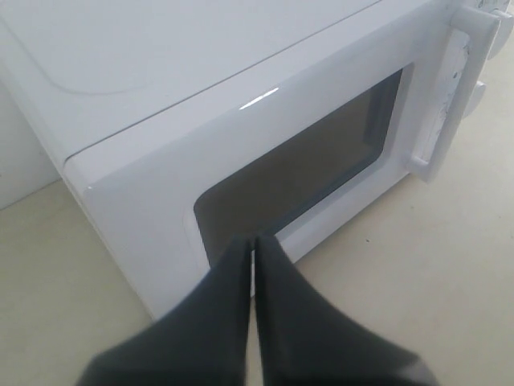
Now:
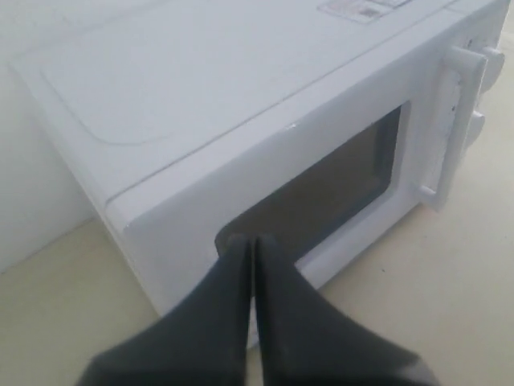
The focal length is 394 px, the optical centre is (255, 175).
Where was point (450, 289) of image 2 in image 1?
[434, 263]
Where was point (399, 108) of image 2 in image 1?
[401, 70]
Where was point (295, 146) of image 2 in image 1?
[286, 107]
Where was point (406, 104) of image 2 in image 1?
[409, 67]
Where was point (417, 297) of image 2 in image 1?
[400, 271]
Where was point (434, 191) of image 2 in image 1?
[427, 162]
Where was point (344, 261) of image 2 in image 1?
[328, 232]
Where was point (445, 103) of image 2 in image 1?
[448, 68]
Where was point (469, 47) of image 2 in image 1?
[480, 8]
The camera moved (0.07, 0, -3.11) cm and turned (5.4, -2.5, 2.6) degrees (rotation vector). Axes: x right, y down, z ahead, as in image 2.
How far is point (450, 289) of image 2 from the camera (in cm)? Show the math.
In image 1: (434, 263)
Lens distortion: small
Without the rotation = (434, 263) rotated by (-5.4, 2.5, -2.6) degrees = (465, 296)
Disparity in x = 465 - 450 = 15 px
Pixels from centre = 465 - 255 = 210 px
Depth = (focal length * move right - pixels from centre * move ahead) / disparity = (394 * 0.07 - 210 * (-3.11)) / 15 = (27.58 - (-653.1)) / 15 = 680.68 / 15 = 45.4 cm
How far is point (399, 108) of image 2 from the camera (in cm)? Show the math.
In image 1: (401, 70)
Lens distortion: small
Without the rotation = (401, 70) rotated by (-5.4, 2.5, -2.6) degrees = (413, 101)
Disparity in x = 413 - 399 = 14 px
Pixels from centre = 413 - 255 = 158 px
Depth = (focal length * move right - pixels from centre * move ahead) / disparity = (394 * 0.07 - 158 * (-3.11)) / 14 = (27.58 - (-491.38)) / 14 = 518.96 / 14 = 37.1 cm
